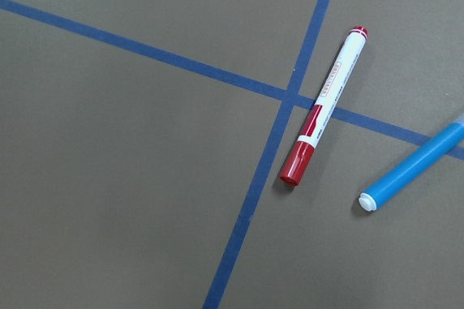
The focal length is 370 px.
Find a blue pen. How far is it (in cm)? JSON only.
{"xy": [374, 197], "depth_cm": 26.3}
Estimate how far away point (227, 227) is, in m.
0.269
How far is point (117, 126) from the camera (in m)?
0.289
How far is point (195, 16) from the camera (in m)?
0.318
